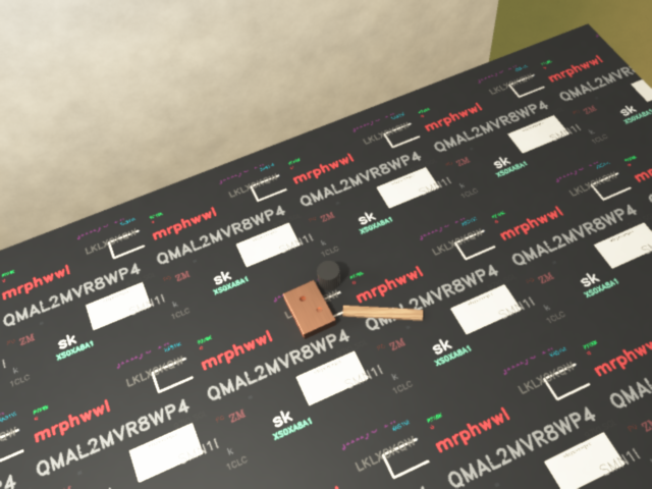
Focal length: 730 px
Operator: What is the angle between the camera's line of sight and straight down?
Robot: 32 degrees.
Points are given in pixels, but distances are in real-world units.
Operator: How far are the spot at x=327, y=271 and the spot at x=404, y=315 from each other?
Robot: 10.7 centimetres.
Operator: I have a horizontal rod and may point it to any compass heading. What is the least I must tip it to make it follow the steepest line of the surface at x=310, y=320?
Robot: 0 degrees.
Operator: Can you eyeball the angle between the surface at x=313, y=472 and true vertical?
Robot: 90 degrees.
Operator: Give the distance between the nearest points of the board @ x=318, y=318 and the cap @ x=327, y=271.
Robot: 0.5 centimetres.
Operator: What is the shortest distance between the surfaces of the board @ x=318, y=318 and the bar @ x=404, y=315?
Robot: 1.2 centimetres.
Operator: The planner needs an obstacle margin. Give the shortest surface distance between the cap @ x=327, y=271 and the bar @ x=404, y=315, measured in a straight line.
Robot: 2.7 centimetres.
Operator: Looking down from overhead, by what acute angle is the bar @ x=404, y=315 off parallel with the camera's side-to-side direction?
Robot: 5 degrees.
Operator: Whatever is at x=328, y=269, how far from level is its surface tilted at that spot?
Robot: 0 degrees.
